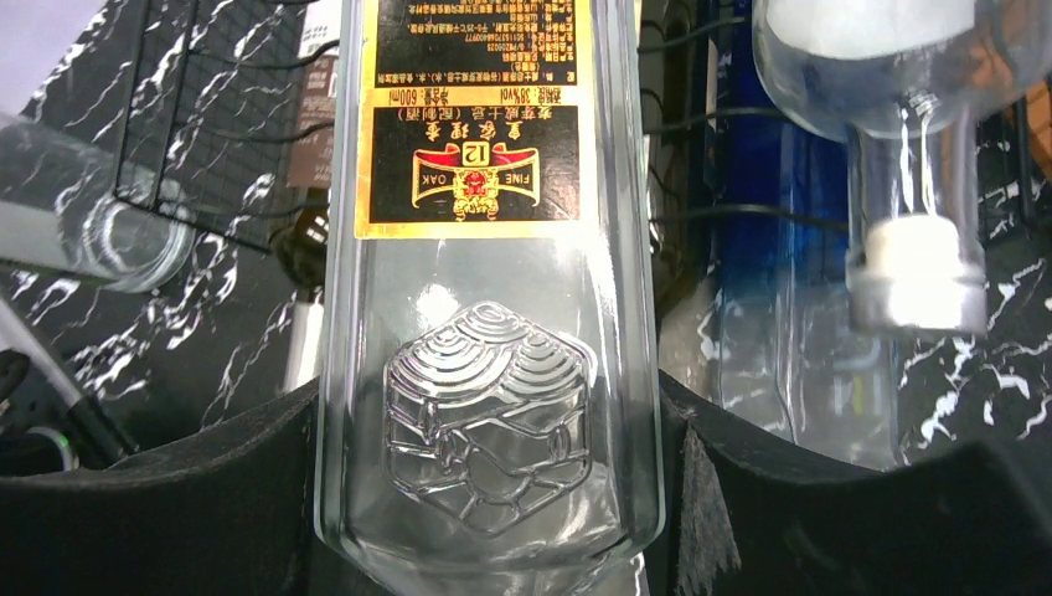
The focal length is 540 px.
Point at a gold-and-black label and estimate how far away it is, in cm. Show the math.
Pixel: (476, 139)
Endpoints: (361, 119), (592, 119)
Size in pixels = 592 − 361 = 231 px
Physical size ≈ 4.4 cm
Distance = focal length × physical size / size in pixels = 540 × 4.4 / 231 = 10.3 cm
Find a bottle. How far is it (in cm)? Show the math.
Pixel: (488, 496)
Endpoints: (326, 297), (650, 297)
Size in pixels = 650 − 326 = 324 px
Physical size ≈ 6.0 cm
Distance = focal length × physical size / size in pixels = 540 × 6.0 / 324 = 10.0 cm
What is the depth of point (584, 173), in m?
0.101
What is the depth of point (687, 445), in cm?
9.3
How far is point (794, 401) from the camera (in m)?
0.304
